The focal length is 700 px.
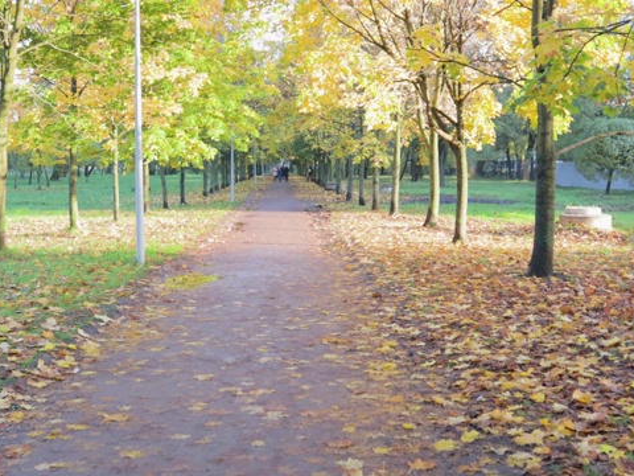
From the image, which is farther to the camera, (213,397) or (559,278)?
(559,278)

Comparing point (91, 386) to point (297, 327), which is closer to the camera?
point (91, 386)

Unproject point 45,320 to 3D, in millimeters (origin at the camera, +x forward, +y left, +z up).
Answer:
(8207, 3180, -967)

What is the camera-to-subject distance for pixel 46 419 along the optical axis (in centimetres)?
527

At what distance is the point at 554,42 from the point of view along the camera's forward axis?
6.96 meters

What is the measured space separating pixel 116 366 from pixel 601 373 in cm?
440

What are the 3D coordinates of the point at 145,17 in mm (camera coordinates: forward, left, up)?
(15412, 3757, 4829)

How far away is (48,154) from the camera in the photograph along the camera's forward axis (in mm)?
44715

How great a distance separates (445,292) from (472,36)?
333 inches

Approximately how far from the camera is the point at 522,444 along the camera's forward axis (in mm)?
4609

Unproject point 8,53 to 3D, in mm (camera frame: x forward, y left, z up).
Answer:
(14180, 6246, 3731)

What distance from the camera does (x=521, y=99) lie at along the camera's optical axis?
334 inches

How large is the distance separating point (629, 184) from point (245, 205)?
27.2 metres

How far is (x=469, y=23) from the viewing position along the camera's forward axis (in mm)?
15437

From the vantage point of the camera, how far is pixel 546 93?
7.99 meters

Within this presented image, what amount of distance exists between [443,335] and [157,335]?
324cm

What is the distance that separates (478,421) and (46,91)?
14.6 m

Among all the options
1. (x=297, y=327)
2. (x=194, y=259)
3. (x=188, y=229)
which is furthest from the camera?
(x=188, y=229)

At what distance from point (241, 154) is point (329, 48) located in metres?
38.3

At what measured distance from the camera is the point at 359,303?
32.9 ft

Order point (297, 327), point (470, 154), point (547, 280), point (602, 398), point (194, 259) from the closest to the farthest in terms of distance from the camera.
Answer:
1. point (602, 398)
2. point (297, 327)
3. point (547, 280)
4. point (194, 259)
5. point (470, 154)

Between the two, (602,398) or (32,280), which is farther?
(32,280)

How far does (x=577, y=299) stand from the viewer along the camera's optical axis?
30.4 ft
